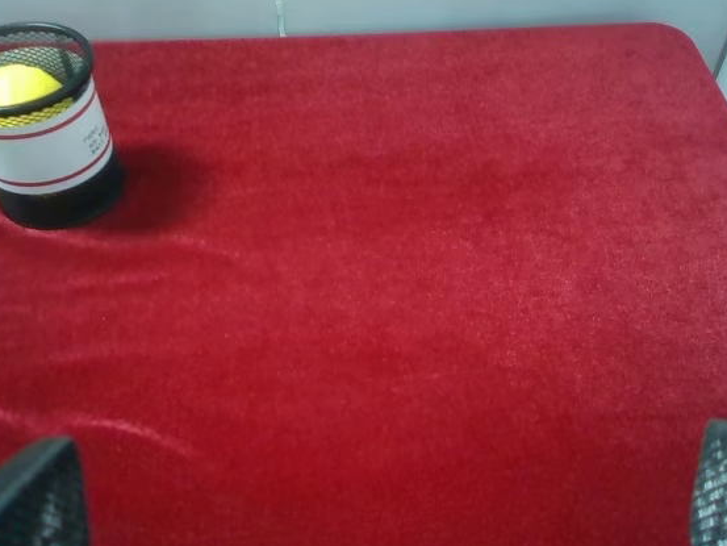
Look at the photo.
### Which of point <124, 234> or point <647, 349> is the shorter distance from the camera?
A: point <124, 234>
B: point <647, 349>
B

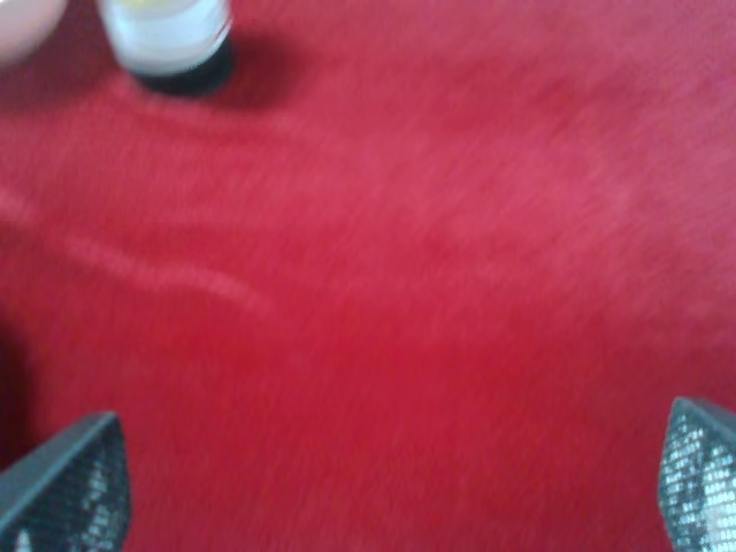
### Which of point <658, 384> or point <165, 101> is the shorter distance from the camera?
A: point <165, 101>
B: point <658, 384>
B

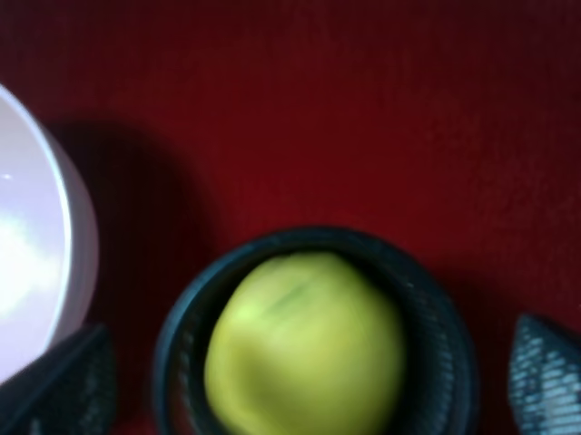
### Which of point <93, 169> or the lemon @ <305, 354> is the shorter distance from the camera?
A: the lemon @ <305, 354>
B: point <93, 169>
A

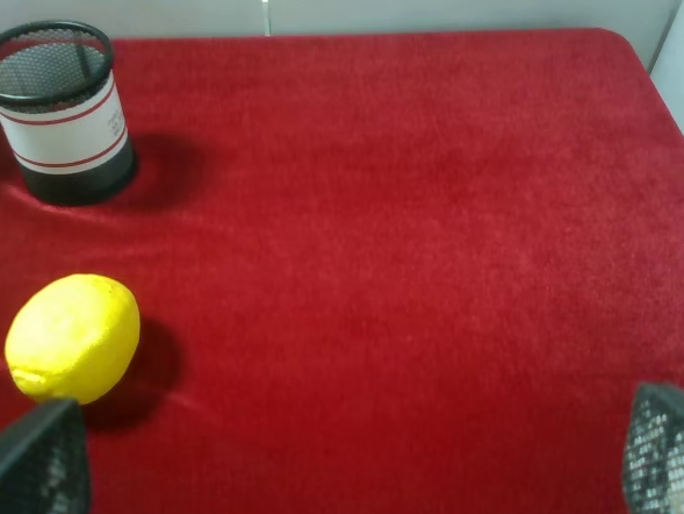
### Which of point <411, 215> or the lemon @ <74, 335> is the shorter distance from the camera?
A: the lemon @ <74, 335>
B: point <411, 215>
A

